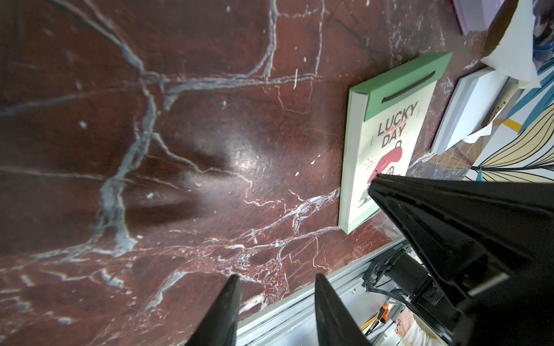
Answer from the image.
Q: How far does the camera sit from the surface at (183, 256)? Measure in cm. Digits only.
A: 11.9
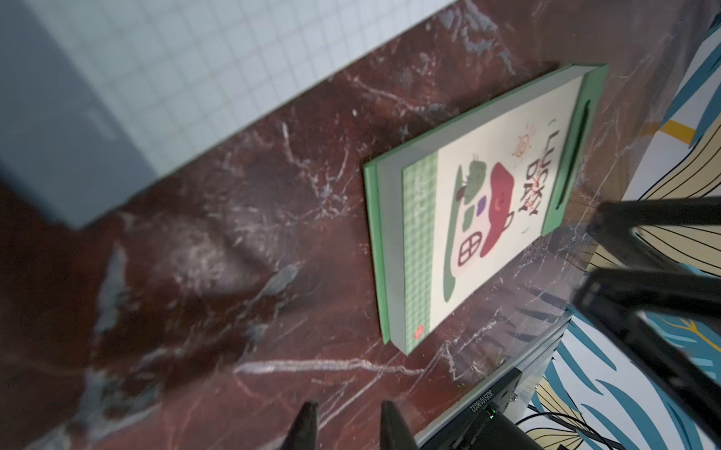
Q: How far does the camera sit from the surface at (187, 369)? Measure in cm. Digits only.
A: 8.8
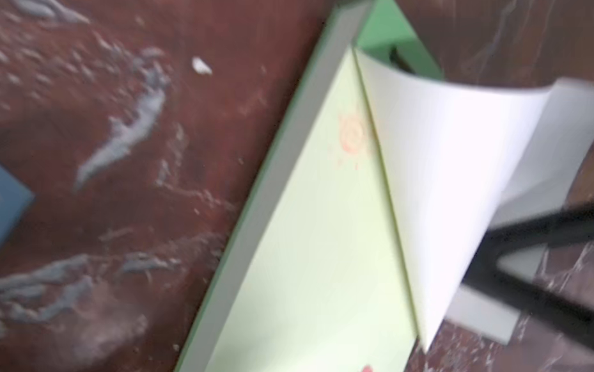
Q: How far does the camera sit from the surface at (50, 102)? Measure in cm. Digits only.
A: 9.5
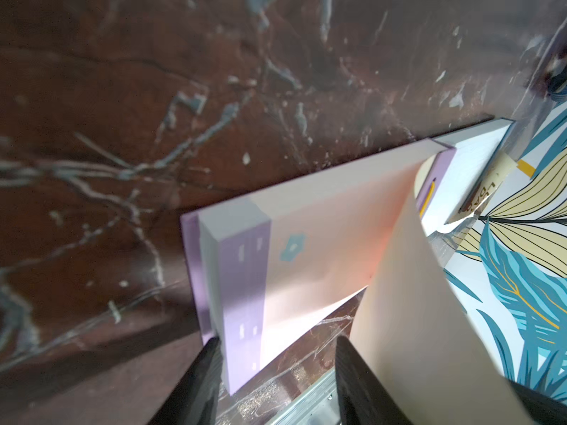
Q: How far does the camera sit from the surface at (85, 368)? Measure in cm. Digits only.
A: 7.3
